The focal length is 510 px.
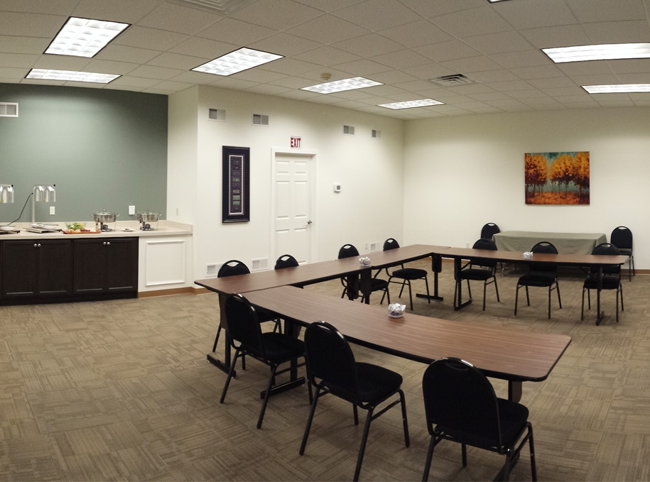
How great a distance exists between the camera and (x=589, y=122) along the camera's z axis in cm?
921

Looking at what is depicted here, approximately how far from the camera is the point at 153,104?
790 cm

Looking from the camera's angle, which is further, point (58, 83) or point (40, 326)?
point (58, 83)

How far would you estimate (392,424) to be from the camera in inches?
132

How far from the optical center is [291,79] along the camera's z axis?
6.82 metres

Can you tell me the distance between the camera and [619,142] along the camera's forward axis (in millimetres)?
9023

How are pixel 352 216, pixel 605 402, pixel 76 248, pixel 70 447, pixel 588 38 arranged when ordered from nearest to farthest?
pixel 70 447
pixel 605 402
pixel 588 38
pixel 76 248
pixel 352 216

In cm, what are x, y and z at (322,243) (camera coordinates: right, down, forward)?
(-5, 4, 912)

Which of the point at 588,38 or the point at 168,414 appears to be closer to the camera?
the point at 168,414

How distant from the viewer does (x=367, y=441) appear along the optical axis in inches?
123

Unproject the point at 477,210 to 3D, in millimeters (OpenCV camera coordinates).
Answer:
(3104, -621, 10375)

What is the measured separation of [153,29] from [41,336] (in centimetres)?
326

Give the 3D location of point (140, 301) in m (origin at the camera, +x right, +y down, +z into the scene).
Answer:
(-2.51, 0.82, 6.93)

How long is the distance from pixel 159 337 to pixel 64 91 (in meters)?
4.19

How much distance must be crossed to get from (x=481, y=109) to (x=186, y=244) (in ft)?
19.4

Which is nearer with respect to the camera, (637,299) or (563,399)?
(563,399)

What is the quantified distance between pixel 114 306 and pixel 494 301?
200 inches

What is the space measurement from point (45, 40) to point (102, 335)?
299 cm

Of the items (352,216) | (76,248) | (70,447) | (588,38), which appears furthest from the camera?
(352,216)

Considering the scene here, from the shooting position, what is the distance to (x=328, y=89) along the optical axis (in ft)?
25.2

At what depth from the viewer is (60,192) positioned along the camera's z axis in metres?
7.30

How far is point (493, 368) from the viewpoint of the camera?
2463 mm

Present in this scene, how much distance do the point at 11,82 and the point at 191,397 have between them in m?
5.56
